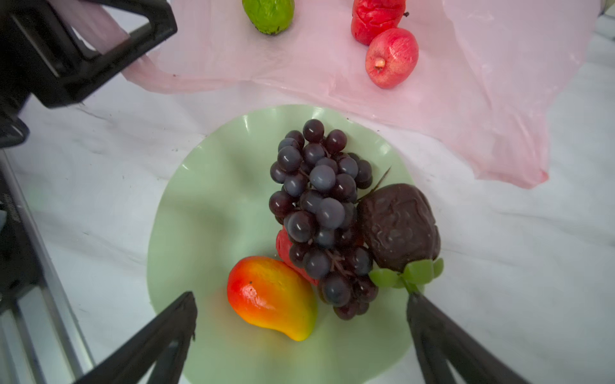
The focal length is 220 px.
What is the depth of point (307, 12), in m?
0.346
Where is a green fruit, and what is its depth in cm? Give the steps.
Location: (267, 14)
Opposite edges: (248, 17), (293, 17)
Span in pixels = 293 - 248 = 45 px
Physical span ≈ 6.3 cm
Depth = focal length * physical span / span in pixels = 220 * 6.3 / 45 = 30.8 cm
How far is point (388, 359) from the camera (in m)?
0.143
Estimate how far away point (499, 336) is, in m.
0.193
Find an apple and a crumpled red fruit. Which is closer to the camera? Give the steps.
Apple: at (392, 56), depth ≈ 24.3 cm
Crumpled red fruit: at (372, 16), depth ≈ 27.0 cm
Depths: 24.3 < 27.0
Closer to the camera: apple
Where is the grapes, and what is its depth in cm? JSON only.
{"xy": [323, 207], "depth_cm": 13.2}
